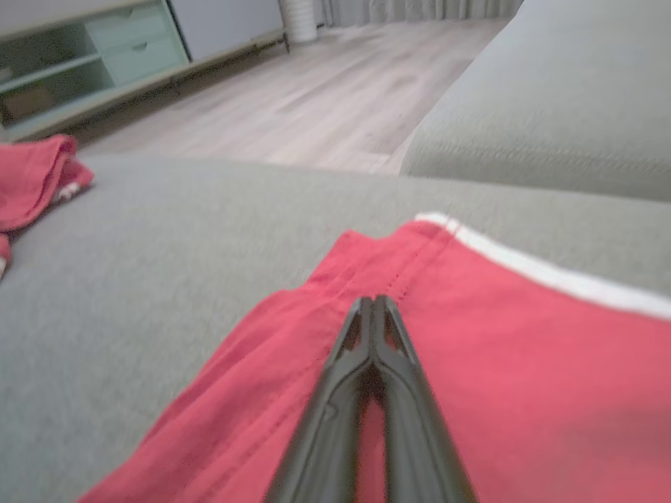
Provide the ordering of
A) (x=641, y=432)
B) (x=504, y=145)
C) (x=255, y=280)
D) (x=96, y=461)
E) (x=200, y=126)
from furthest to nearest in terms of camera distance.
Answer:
1. (x=200, y=126)
2. (x=504, y=145)
3. (x=255, y=280)
4. (x=96, y=461)
5. (x=641, y=432)

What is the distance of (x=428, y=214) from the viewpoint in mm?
206

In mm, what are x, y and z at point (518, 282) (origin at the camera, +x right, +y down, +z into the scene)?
(78, 13, 141)

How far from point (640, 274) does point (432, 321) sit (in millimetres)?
104

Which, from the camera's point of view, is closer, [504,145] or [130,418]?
[130,418]

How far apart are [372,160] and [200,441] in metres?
1.095

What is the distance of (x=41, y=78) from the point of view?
1.726m

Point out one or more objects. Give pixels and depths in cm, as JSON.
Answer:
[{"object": "folded garment", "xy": [550, 362], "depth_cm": 10.7}, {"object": "low cabinet", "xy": [61, 63], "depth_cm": 168.7}]

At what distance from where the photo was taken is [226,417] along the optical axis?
0.107 metres

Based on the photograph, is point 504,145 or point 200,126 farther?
point 200,126

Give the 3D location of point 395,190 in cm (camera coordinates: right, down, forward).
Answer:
(4.2, -4.2, 24.0)

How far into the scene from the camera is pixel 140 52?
184.7 centimetres

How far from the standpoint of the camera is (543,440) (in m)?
0.088

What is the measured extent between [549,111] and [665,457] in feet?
1.234

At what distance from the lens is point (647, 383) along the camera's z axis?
96 millimetres

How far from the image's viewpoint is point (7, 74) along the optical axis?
1.557 meters

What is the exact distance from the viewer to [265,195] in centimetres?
26.3

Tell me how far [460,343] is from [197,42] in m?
2.428
